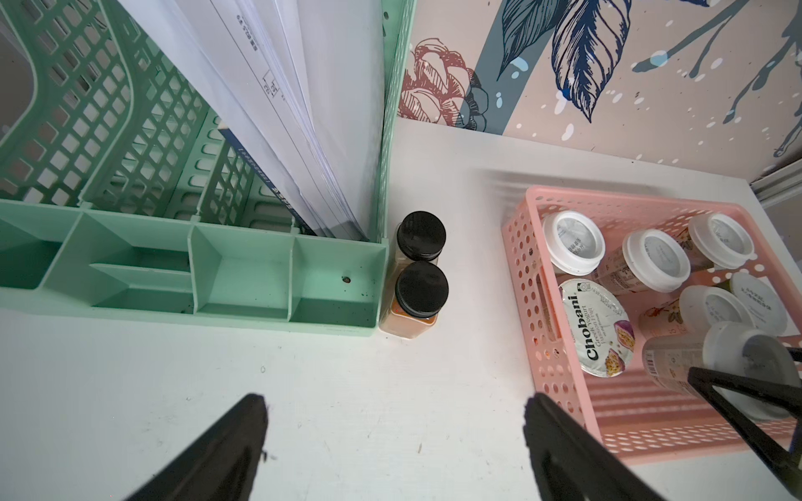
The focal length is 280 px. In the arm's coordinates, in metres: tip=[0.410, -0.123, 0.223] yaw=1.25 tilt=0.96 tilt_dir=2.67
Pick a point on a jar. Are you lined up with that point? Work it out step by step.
Jar: at (419, 293)
Going straight down, the gripper lands at: (354, 400)
Error right in the image ~ 0.041 m
Error up in the image ~ 0.071 m
Image right, in the arm's axes = (cos(yaw), sin(yaw)) = (cos(1.25), sin(1.25)) = (0.315, 0.949)
Image up, in the arm's axes = (-sin(yaw), cos(yaw)) = (-0.949, 0.315)
Move = error right * image right + error up * image up = 0.041 * (0.315, 0.949) + 0.071 * (-0.949, 0.315) = (-0.054, 0.061) m
New position = tip + move = (0.410, -0.123) + (-0.054, 0.061) = (0.356, -0.062) m
Length of the move = sqrt((-0.054)**2 + 0.061**2) = 0.081 m
Lined up (within 0.02 m)? 0.081 >= 0.02, so no
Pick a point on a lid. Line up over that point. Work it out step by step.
Lid: at (602, 332)
Going straight down, the gripper lands at: (354, 400)
Error right in the image ~ 0.253 m
Error up in the image ~ 0.058 m
Image right, in the arm's axes = (cos(yaw), sin(yaw)) = (cos(1.25), sin(1.25)) = (0.315, 0.949)
Image up, in the arm's axes = (-sin(yaw), cos(yaw)) = (-0.949, 0.315)
Move = error right * image right + error up * image up = 0.253 * (0.315, 0.949) + 0.058 * (-0.949, 0.315) = (0.025, 0.258) m
New position = tip + move = (0.410, -0.123) + (0.025, 0.258) = (0.435, 0.135) m
Length of the move = sqrt(0.025**2 + 0.258**2) = 0.259 m
Lined up before the move (within 0.02 m)? 0.259 >= 0.02, so no
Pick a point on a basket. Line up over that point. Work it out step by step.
Basket: at (650, 423)
Going straight down, the gripper lands at: (354, 400)
Error right in the image ~ 0.336 m
Error up in the image ~ -0.024 m
Image right, in the arm's axes = (cos(yaw), sin(yaw)) = (cos(1.25), sin(1.25)) = (0.315, 0.949)
Image up, in the arm's axes = (-sin(yaw), cos(yaw)) = (-0.949, 0.315)
Move = error right * image right + error up * image up = 0.336 * (0.315, 0.949) + (-0.024) * (-0.949, 0.315) = (0.129, 0.311) m
New position = tip + move = (0.410, -0.123) + (0.129, 0.311) = (0.539, 0.188) m
Length of the move = sqrt(0.129**2 + 0.311**2) = 0.337 m
Lined up before the move (within 0.02 m)? 0.337 >= 0.02, so no
